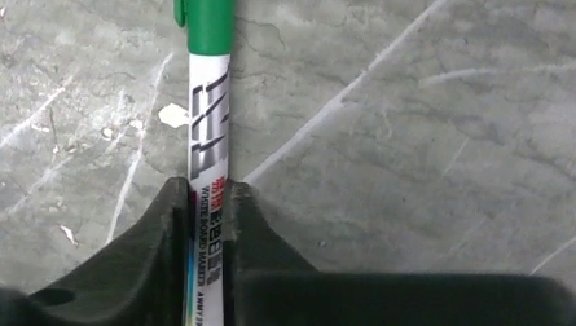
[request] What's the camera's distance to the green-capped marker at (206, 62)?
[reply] Roughly 13.4 centimetres
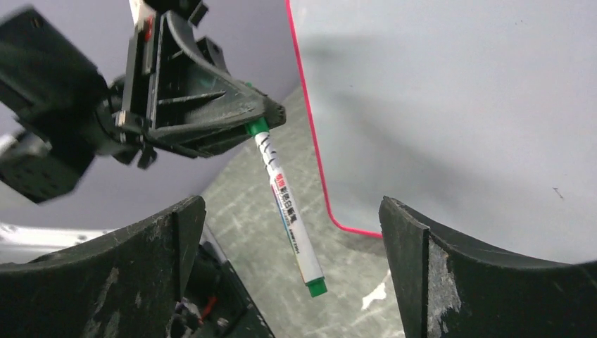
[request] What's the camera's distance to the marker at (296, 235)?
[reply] Roughly 16.1 centimetres
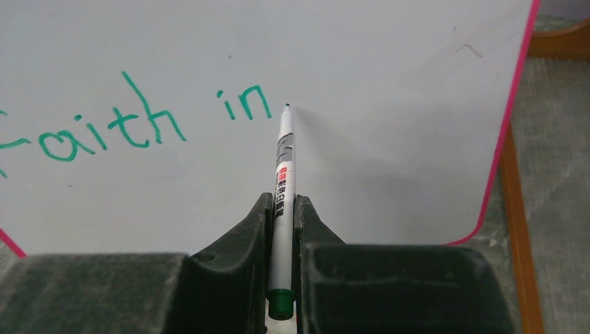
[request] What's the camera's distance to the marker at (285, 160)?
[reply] Roughly 15.3 centimetres
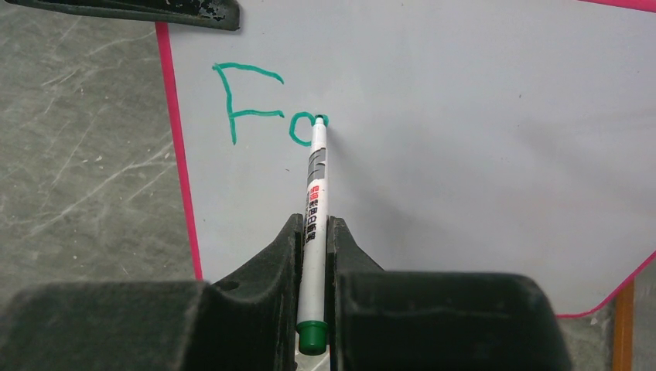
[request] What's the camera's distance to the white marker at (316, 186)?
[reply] Roughly 15.0 centimetres
